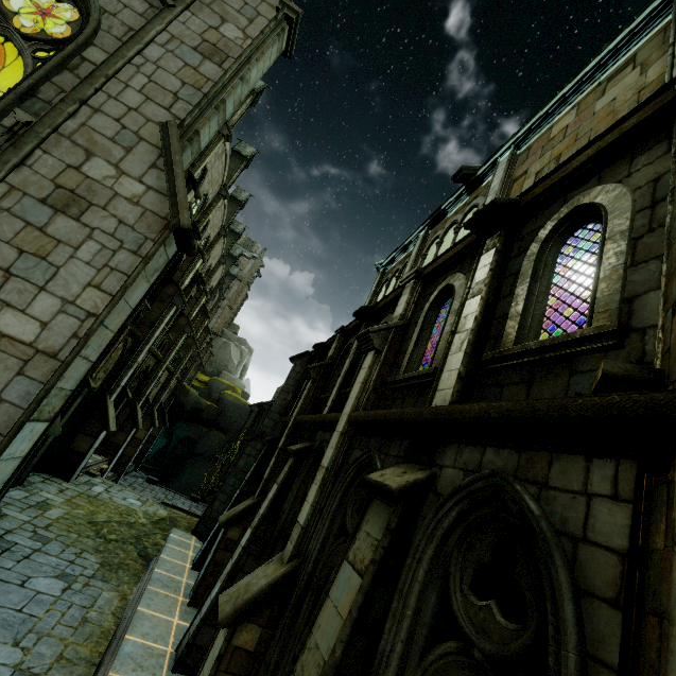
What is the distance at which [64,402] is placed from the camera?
19.2ft

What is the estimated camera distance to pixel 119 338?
13.9 m

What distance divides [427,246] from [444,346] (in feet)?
27.8

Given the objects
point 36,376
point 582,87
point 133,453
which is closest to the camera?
point 36,376

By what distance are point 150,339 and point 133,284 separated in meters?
12.3

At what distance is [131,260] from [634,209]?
7060mm

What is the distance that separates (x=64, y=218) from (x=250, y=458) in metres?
11.6

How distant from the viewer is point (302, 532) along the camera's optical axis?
566 cm

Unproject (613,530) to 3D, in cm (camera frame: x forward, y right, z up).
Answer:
(196, 159, -111)

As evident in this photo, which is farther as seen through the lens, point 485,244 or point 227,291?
point 227,291

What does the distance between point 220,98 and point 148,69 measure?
1415mm

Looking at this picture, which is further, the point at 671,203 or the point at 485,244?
the point at 485,244

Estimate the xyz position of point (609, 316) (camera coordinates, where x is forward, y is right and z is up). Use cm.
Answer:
(291, 234, 18)

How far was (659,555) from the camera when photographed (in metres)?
1.78

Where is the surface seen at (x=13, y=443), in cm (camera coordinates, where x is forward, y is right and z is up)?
(498, -475, -153)

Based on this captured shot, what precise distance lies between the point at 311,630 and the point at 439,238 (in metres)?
11.3

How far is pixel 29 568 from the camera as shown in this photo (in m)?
8.05

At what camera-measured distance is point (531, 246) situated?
4.50 metres

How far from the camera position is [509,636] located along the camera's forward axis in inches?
92.0

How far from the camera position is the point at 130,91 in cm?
669

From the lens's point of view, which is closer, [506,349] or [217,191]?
[506,349]

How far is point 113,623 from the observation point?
753 cm

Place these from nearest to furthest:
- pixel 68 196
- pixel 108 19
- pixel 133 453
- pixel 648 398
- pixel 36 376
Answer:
pixel 648 398, pixel 36 376, pixel 68 196, pixel 108 19, pixel 133 453
